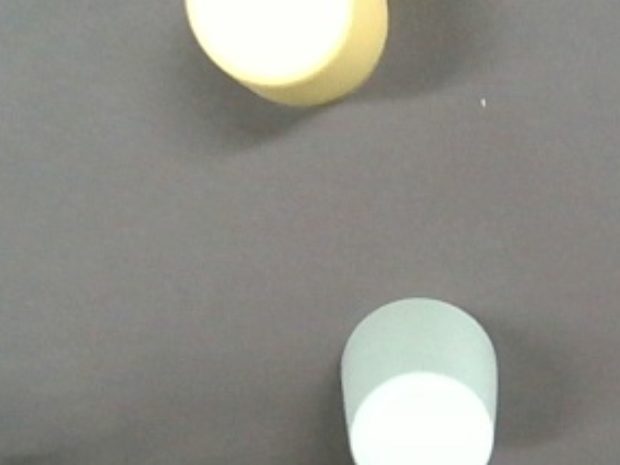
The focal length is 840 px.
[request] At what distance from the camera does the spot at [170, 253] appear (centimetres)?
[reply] 40.4 centimetres
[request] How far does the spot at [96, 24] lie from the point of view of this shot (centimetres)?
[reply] 38.9 centimetres
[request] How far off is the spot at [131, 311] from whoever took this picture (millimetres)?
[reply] 411 millimetres
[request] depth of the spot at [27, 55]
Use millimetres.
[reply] 394 millimetres
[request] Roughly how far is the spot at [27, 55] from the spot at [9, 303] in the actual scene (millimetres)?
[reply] 113 millimetres
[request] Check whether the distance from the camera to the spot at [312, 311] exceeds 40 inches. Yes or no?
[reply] no
